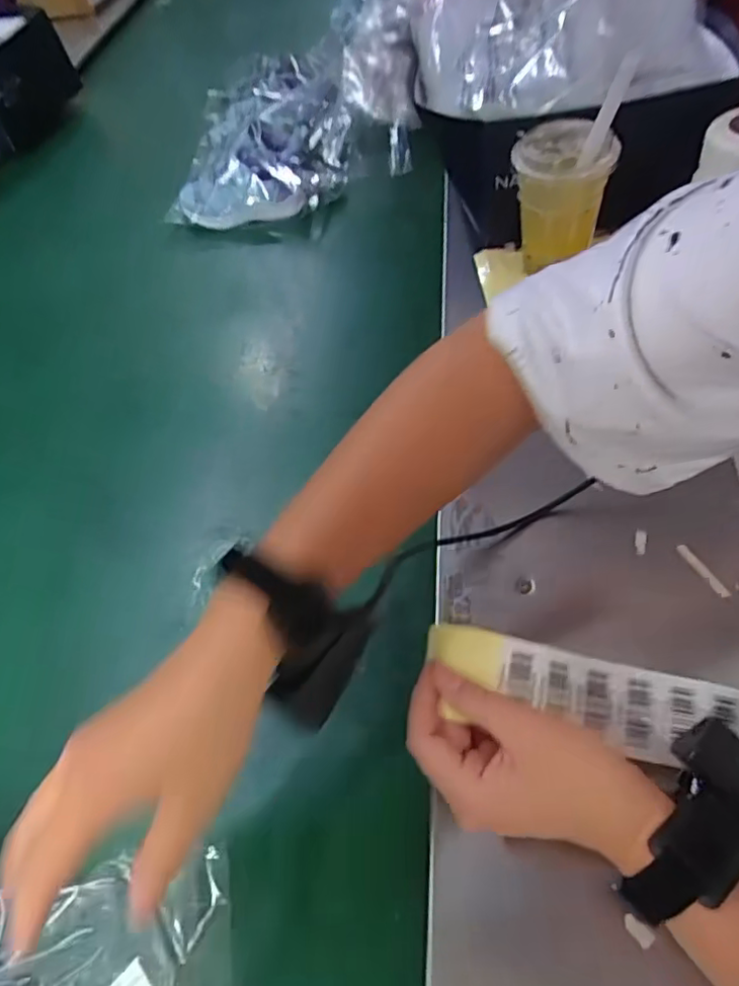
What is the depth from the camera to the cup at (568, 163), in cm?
58.0
